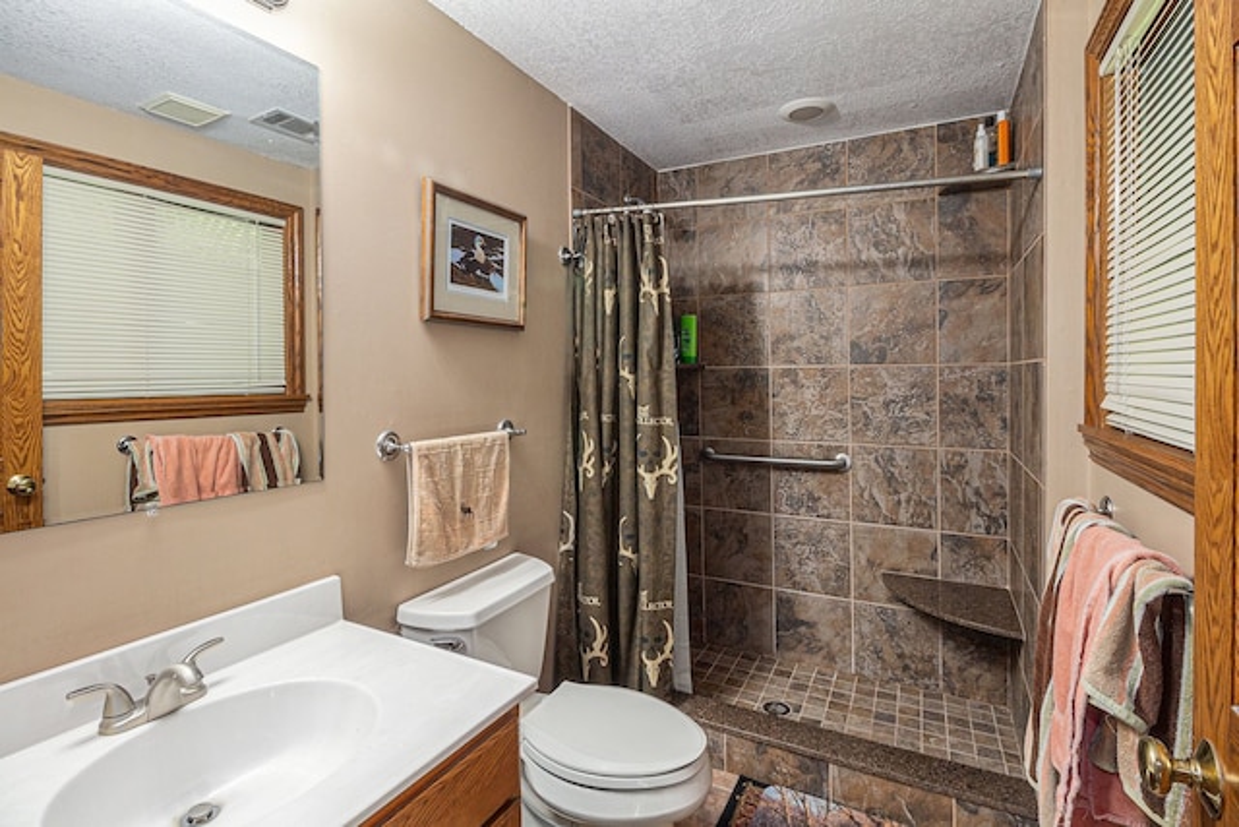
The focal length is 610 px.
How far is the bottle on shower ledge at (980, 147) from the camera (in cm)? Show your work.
Endpoints: (982, 122), (981, 172)
Actual size: about 16.5 cm
Size in pixels = sqrt((982 - 981)^2 + (172 - 122)^2) = 50 px
Depth = focal length * actual size / size in pixels = 610 * 16.5 / 50 = 201.3 cm
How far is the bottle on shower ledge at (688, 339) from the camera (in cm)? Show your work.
Endpoints: (688, 313), (688, 365)
Actual size: about 21.9 cm
Size in pixels = 365 - 313 = 52 px
Depth = focal length * actual size / size in pixels = 610 * 21.9 / 52 = 256.9 cm
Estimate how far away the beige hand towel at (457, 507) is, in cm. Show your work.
Endpoints: (454, 435), (454, 560)
Actual size: about 32.7 cm
Size in pixels = 560 - 435 = 125 px
Depth = focal length * actual size / size in pixels = 610 * 32.7 / 125 = 159.6 cm
